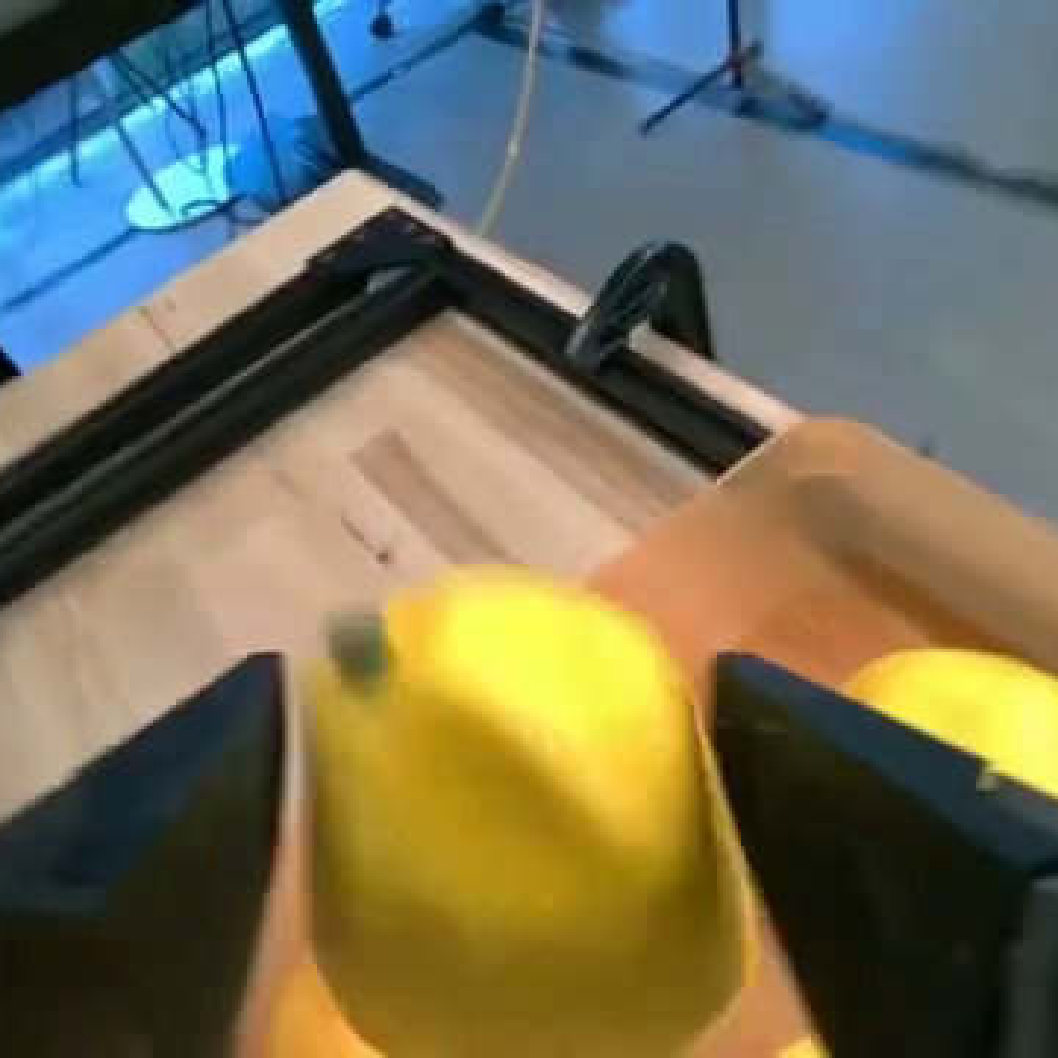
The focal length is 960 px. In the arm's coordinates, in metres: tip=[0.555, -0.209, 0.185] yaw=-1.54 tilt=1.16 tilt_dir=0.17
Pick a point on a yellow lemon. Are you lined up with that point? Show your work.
Yellow lemon: at (501, 771)
Where the gripper would land if lowered vertically: (523, 693)
Error right in the picture ≈ -0.001 m
Error up in the picture ≈ -0.017 m
Picture right, in the arm's axes = (cos(yaw), sin(yaw)) = (cos(-1.54), sin(-1.54)) = (0.031, -1.000)
Picture up, in the arm's axes = (-sin(yaw), cos(yaw)) = (1.000, 0.031)
Move = error right × picture right + error up × picture up = -0.001 × (0.031, -1.000) + (-0.017) × (1.000, 0.031) = (-0.017, 0.000) m
Goal = tip + move = (0.555, -0.209) + (-0.017, 0.000) = (0.538, -0.209) m
Distance to move = √((-0.017)² + 0.000²) = 0.017 m
Lined up (within 0.02 m)? 0.017 < 0.02, so yes
